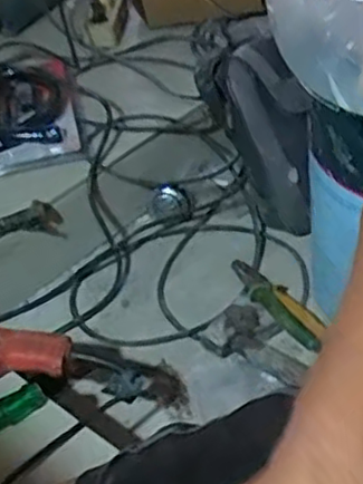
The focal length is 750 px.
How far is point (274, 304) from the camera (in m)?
0.95
